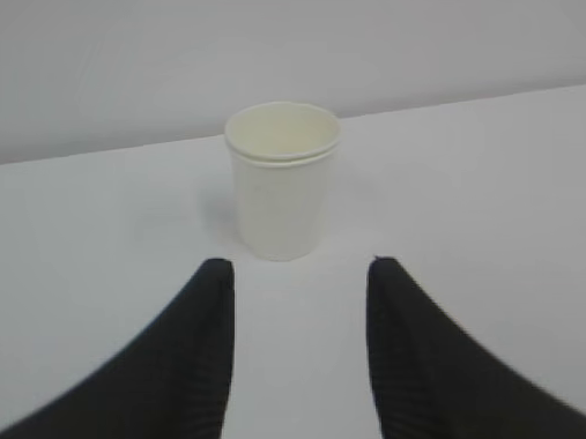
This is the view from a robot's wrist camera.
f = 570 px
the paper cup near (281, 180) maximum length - 10.6 centimetres.
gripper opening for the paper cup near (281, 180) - 5.8 centimetres.
